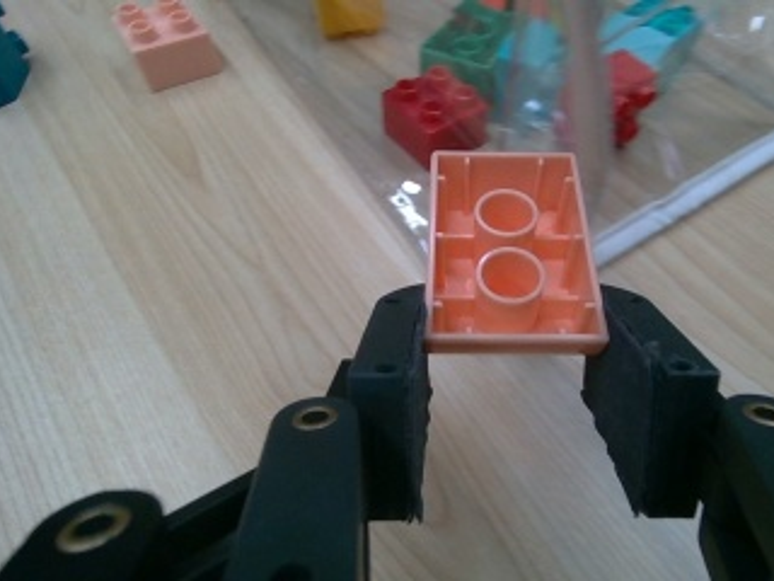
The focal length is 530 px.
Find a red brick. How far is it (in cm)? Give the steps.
Location: (436, 114)
Endpoints: (389, 134), (478, 96)
Size in the image = √((478 − 389)² + (134 − 96)²) = 97 px
Physical size ≈ 3.9 cm
Distance from the camera = focal length × physical size ÷ size in the image = 530 × 3.9 ÷ 97 = 21.3 cm
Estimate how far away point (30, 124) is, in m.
0.212
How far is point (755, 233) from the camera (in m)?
0.205
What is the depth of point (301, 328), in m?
0.169
